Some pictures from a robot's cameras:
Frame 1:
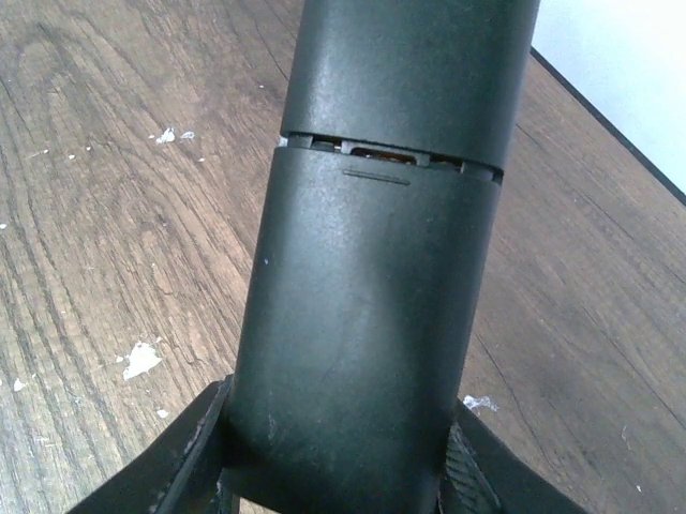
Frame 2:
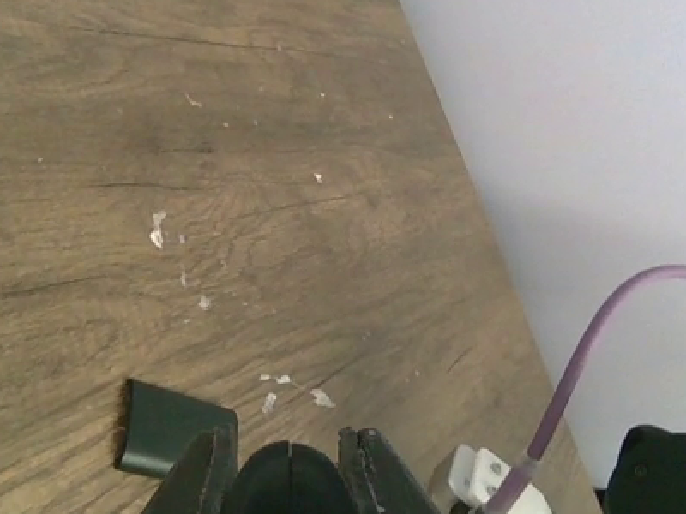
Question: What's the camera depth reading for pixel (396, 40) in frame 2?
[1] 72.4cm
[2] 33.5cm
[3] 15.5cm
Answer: [1] 72.4cm

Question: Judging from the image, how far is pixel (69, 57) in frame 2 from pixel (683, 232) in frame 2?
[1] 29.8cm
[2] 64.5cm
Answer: [2] 64.5cm

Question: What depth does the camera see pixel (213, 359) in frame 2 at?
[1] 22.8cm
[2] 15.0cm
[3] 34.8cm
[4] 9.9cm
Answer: [3] 34.8cm

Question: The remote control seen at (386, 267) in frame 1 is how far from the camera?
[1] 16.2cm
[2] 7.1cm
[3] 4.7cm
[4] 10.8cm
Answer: [2] 7.1cm

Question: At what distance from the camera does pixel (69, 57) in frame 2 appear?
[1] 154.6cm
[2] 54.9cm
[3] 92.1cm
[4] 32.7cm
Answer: [4] 32.7cm

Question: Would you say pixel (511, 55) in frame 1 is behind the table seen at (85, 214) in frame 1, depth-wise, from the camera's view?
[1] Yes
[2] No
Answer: [2] No

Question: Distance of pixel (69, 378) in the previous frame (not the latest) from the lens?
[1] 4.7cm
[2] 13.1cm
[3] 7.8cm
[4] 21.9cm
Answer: [4] 21.9cm

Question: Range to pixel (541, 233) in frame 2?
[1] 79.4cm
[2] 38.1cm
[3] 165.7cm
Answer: [1] 79.4cm

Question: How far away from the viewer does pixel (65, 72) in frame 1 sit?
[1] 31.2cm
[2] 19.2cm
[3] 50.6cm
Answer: [1] 31.2cm

